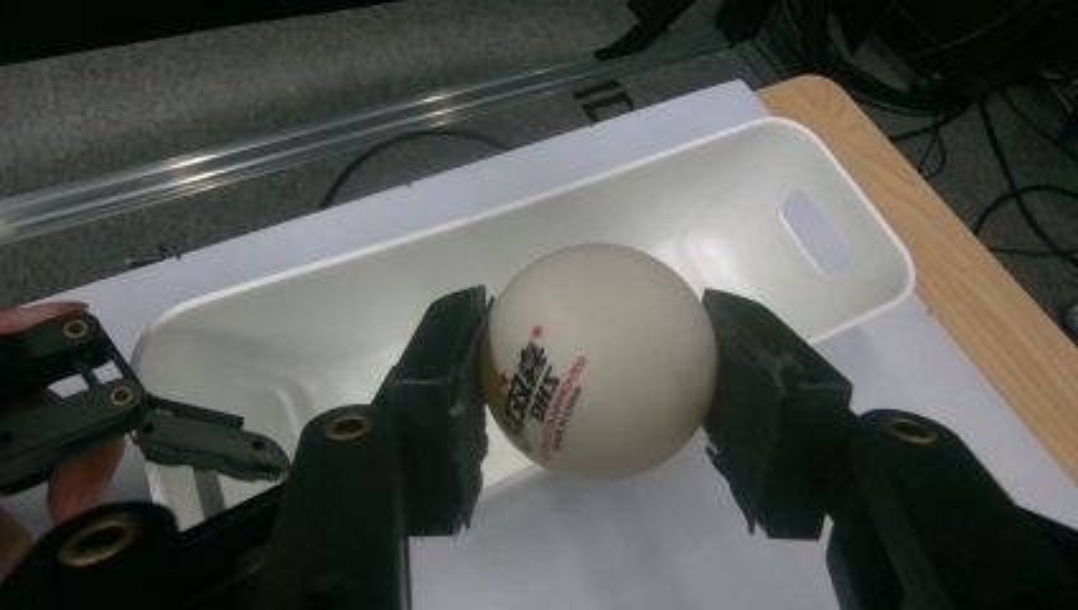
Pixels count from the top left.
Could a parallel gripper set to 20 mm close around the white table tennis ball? No.
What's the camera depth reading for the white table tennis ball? About 82 mm.
